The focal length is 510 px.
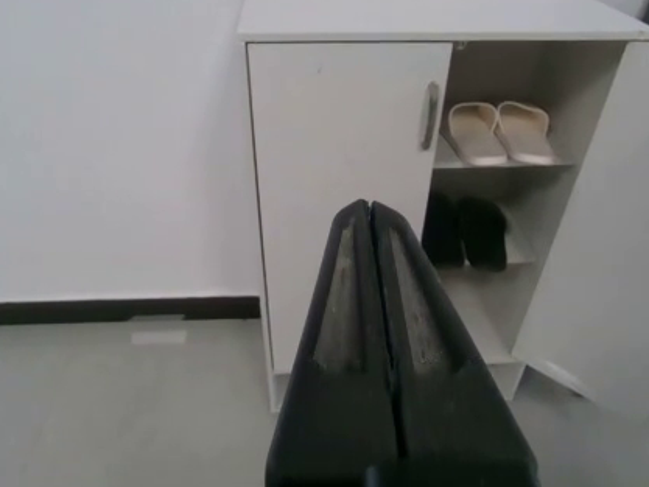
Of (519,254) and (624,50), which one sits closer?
(624,50)

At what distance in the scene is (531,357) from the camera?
2.675 ft

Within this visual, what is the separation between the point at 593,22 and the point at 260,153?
1.278 feet

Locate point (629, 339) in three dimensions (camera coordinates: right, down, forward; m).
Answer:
(0.424, 0.134, 0.694)

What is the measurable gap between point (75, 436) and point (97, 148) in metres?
0.472

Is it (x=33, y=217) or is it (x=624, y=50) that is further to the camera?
(x=33, y=217)

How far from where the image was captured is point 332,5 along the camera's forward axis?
1.885ft

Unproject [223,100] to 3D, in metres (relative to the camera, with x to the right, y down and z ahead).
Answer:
(-0.152, -0.215, 0.759)

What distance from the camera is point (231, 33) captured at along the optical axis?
2.296 ft

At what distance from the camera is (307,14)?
0.546m

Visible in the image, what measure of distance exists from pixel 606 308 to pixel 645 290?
0.200ft

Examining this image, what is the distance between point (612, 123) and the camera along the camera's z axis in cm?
57.7

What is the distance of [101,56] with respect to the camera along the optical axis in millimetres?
706

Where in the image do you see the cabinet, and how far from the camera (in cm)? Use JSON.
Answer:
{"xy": [438, 16], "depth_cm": 54.5}

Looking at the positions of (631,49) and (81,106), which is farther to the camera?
(81,106)

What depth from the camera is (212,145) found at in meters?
0.806

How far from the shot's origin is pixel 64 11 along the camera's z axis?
26.25 inches

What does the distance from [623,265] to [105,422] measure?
0.833m
